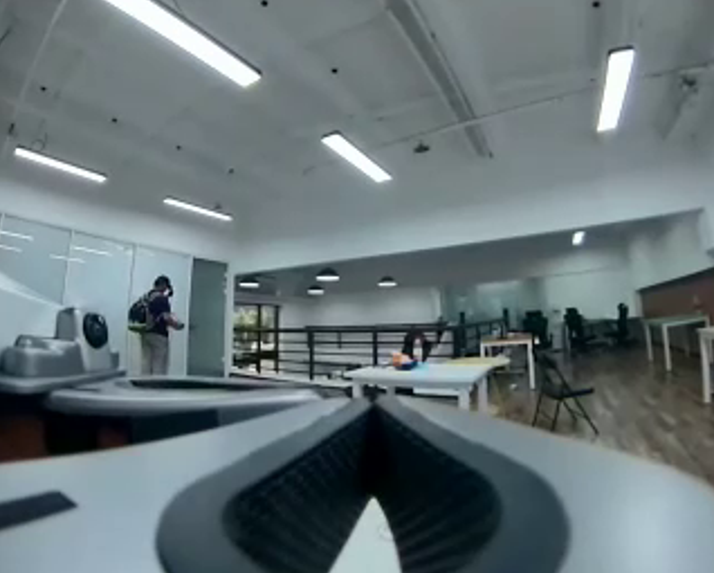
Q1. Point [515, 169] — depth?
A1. That's 420.3 centimetres.

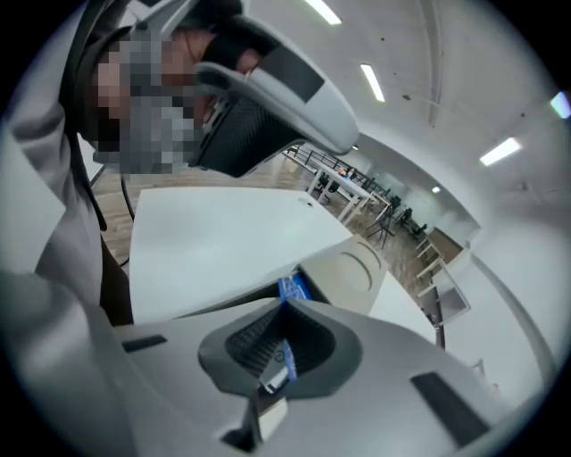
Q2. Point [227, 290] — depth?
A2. That's 17.4 centimetres.

